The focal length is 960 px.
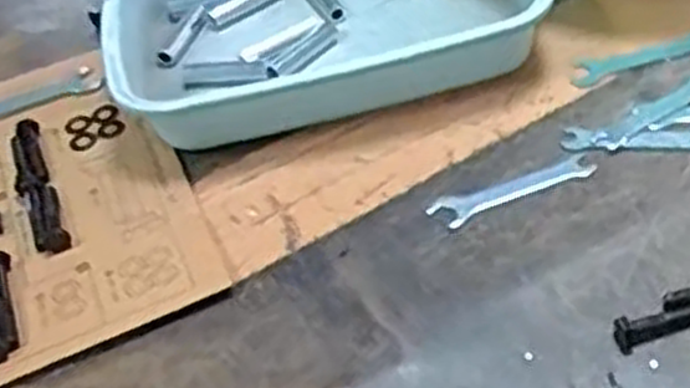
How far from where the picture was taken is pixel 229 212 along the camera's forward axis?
664 millimetres

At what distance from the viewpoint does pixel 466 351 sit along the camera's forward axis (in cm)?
54.1

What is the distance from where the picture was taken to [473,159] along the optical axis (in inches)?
26.01

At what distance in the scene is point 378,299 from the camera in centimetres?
57.9

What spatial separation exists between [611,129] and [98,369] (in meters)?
0.36

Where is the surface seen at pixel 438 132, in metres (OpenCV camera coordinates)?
(0.067, -0.044, 0.685)

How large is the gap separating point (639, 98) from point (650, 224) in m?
0.12

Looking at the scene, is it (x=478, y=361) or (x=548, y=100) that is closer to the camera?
(x=478, y=361)

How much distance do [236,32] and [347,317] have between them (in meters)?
0.35

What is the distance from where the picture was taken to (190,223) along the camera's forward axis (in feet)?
2.17

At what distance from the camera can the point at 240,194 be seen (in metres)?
0.68

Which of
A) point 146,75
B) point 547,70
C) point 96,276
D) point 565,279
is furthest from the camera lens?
point 146,75

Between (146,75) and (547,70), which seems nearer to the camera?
(547,70)

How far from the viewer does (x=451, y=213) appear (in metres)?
0.62

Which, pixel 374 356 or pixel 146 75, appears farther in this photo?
pixel 146 75

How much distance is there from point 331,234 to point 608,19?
0.28 metres

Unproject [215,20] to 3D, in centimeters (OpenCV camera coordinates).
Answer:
(-10.7, -14.6, 83.1)

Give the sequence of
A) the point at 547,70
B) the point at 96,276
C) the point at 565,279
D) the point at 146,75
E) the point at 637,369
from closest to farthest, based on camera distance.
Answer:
the point at 637,369, the point at 565,279, the point at 96,276, the point at 547,70, the point at 146,75

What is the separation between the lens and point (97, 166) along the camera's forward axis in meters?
0.72

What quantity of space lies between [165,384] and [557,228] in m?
0.25

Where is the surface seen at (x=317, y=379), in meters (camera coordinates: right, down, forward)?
(-0.015, 0.105, 0.550)

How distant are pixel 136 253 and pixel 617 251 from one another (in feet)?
1.01

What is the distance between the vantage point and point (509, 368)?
0.53 metres
